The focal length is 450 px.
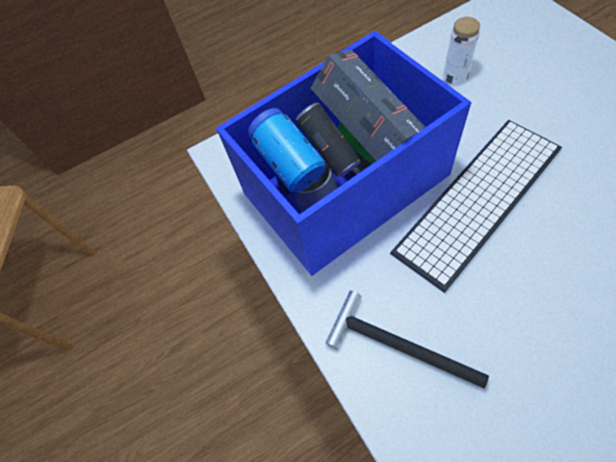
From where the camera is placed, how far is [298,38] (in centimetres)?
229.5

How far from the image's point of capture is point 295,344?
1.548m

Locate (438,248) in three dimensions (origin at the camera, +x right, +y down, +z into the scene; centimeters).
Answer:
(25.7, 3.5, 87.8)

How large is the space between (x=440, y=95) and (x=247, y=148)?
38.2 centimetres

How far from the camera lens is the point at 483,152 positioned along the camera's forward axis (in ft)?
3.192

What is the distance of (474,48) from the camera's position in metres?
1.007

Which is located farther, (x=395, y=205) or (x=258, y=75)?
(x=258, y=75)

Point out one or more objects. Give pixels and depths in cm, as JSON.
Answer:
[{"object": "keyboard", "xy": [474, 205], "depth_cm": 91.4}, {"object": "jar", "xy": [461, 49], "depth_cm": 100.1}, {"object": "hammer", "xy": [397, 343], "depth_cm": 79.2}]

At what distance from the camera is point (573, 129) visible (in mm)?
997

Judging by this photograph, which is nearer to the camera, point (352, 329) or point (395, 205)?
point (352, 329)

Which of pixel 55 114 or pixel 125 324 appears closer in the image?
pixel 125 324

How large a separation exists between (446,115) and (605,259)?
42.1 centimetres

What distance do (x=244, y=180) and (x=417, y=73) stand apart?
1.279 feet

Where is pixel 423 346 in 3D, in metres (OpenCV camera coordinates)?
(0.204, 0.205, 0.789)

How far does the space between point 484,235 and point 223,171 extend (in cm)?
59.1

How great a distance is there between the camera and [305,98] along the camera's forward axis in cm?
89.6

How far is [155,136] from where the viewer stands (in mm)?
2080

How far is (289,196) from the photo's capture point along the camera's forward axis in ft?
3.249
